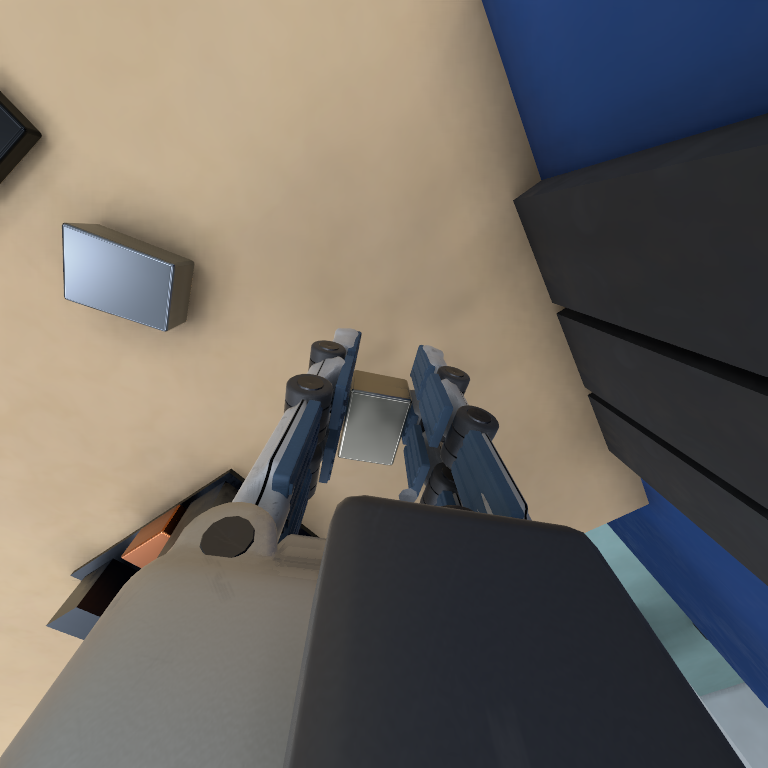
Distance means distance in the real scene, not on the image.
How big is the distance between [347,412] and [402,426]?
1.16 inches

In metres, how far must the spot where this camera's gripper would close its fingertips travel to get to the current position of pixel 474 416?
0.059

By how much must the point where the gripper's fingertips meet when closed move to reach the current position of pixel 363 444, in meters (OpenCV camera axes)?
(-0.010, 0.027, 0.009)

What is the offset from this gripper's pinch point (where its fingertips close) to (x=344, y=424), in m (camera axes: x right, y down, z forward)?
(-0.019, 0.016, 0.004)

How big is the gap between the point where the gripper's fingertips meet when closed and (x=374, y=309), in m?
0.091

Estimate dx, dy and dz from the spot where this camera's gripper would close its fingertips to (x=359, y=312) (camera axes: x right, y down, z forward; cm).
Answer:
(-1.7, -5.8, 6.8)

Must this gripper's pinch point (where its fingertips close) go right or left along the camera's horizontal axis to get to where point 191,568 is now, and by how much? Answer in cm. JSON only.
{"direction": "left", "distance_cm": 2.5}

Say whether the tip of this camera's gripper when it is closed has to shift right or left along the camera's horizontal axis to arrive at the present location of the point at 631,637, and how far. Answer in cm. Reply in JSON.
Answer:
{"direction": "right", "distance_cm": 2.3}

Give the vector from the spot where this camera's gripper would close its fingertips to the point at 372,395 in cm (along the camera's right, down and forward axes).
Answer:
(-0.4, 0.0, -0.4)

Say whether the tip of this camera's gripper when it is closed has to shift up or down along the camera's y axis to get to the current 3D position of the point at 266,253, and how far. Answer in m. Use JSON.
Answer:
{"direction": "up", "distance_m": 0.091}

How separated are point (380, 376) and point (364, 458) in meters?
0.046

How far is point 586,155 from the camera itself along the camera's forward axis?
0.148 meters

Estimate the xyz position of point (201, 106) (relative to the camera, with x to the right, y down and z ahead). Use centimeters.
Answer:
(-9.9, -15.1, 16.0)

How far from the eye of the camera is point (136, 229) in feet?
0.601

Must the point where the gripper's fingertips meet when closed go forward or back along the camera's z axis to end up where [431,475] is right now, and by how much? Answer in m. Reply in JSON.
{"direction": "back", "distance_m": 0.034}

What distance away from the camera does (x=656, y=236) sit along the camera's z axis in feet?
0.378

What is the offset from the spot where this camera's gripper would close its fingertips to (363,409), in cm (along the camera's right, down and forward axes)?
(-0.9, 0.7, -0.1)

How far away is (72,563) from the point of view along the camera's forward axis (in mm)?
310

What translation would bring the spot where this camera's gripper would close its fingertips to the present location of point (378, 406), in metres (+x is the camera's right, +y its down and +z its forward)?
(-0.001, 0.006, -0.001)

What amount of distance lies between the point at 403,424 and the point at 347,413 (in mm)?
30
